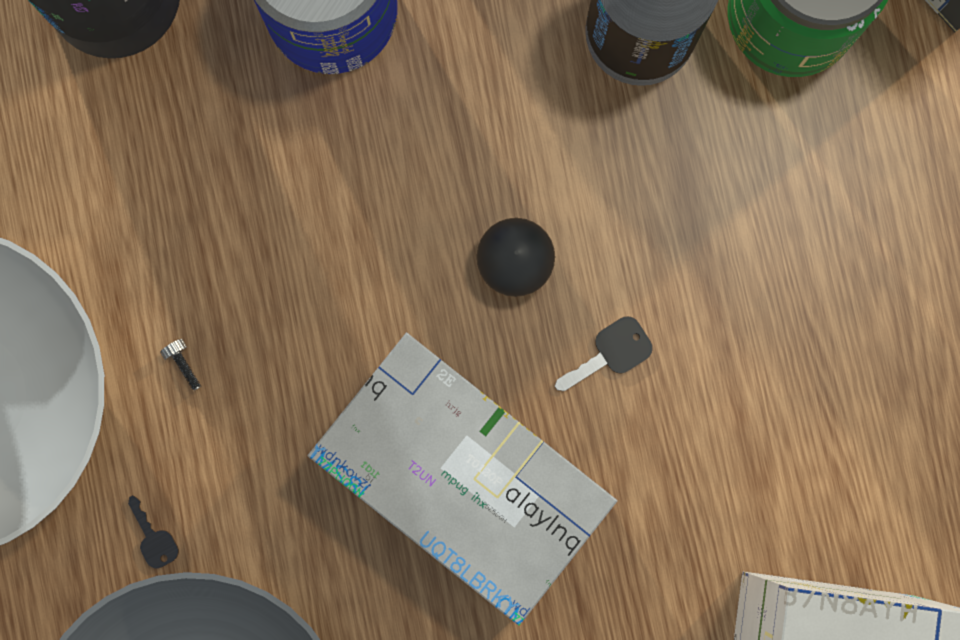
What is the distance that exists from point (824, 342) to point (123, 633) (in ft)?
1.353

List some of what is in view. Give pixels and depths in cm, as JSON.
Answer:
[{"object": "ball", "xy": [515, 257], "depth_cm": 102.5}, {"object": "key", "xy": [153, 539], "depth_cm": 105.1}]

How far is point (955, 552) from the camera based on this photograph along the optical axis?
1.054m

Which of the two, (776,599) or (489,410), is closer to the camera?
(776,599)

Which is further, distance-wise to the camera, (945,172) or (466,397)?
(945,172)

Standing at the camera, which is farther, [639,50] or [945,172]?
[945,172]

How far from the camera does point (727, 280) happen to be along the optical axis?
1.067 m

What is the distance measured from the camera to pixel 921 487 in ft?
3.469

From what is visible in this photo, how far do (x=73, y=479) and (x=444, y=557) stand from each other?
0.200 m

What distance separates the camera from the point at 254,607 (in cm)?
102.3

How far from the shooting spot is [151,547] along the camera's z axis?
1051mm

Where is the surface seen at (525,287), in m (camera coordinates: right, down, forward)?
(0.024, -0.017, 1.034)

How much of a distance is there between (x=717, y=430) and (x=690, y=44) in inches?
8.37

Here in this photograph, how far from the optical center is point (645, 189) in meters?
1.071

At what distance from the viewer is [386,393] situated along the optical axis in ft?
3.250

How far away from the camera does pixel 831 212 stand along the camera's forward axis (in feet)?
3.510

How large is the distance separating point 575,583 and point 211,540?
200 mm

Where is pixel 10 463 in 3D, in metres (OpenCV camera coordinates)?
(-0.256, 0.078, 1.053)
